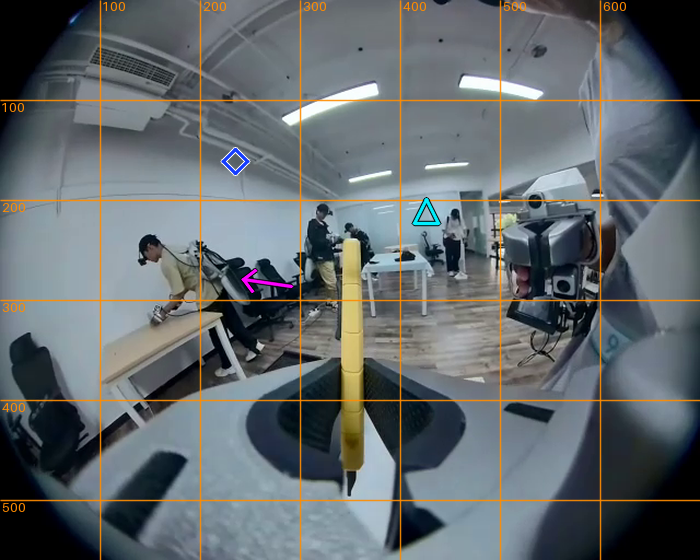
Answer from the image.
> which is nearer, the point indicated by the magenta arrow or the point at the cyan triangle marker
the point indicated by the magenta arrow
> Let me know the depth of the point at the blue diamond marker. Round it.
2.2 meters
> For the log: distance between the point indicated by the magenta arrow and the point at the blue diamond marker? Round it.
2.1 meters
